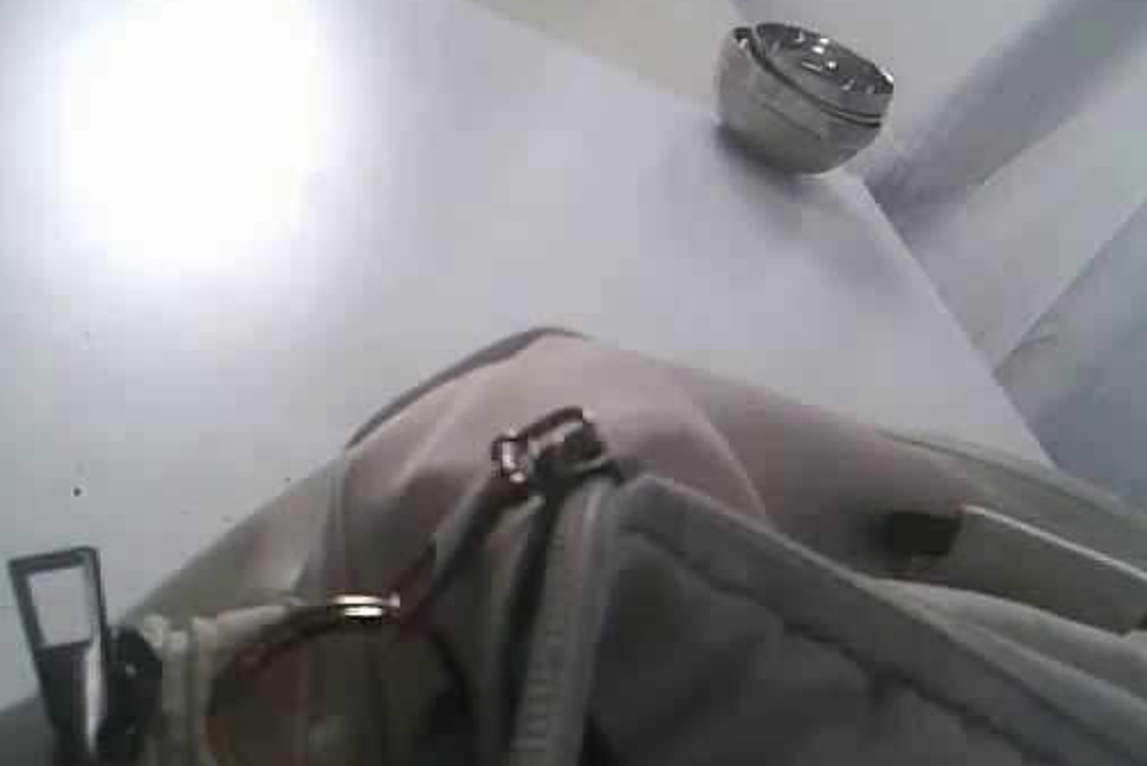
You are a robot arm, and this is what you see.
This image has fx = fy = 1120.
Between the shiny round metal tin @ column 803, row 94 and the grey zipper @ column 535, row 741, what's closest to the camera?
I'd say the grey zipper.
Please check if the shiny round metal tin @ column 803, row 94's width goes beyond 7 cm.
yes
